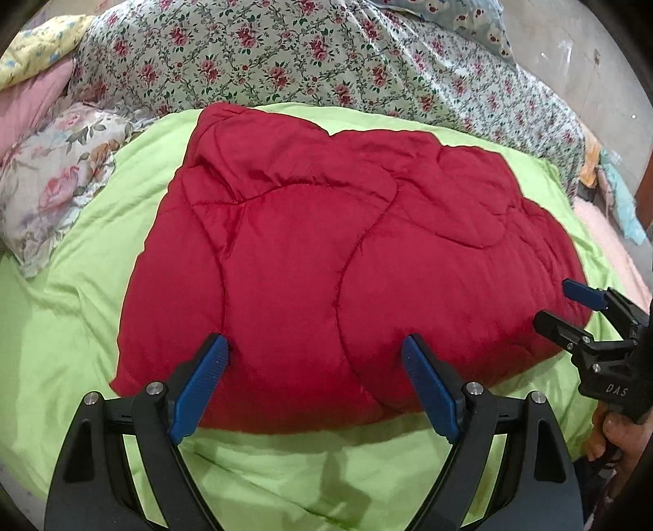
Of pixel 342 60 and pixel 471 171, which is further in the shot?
pixel 342 60

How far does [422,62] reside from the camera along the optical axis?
0.409 m

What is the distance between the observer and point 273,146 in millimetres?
210

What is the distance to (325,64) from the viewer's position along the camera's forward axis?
399 millimetres

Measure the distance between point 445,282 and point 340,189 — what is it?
10.5cm

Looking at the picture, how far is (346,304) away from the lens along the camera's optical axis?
13.6cm

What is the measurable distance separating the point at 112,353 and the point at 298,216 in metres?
0.210

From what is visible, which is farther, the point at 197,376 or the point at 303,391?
the point at 303,391

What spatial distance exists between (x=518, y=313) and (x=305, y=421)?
6.67 inches

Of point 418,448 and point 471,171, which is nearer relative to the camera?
point 418,448

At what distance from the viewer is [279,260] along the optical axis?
0.477 ft

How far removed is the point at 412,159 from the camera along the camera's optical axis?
0.785 ft

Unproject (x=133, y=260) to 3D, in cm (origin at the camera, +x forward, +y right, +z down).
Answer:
(23.7, -20.9, -0.8)

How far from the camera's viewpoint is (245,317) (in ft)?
0.424

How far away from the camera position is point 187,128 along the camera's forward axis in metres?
0.388

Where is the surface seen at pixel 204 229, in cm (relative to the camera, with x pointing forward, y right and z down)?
(15.9, -7.5, -2.6)

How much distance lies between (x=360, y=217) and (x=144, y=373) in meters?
0.173

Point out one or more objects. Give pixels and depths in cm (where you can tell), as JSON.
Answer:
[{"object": "floral quilt", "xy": [309, 61], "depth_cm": 39.0}, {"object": "red quilted padded garment", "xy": [326, 261], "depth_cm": 14.7}, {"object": "lime-green cover", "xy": [73, 294]}, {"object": "rose-print pillow", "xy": [44, 184]}]
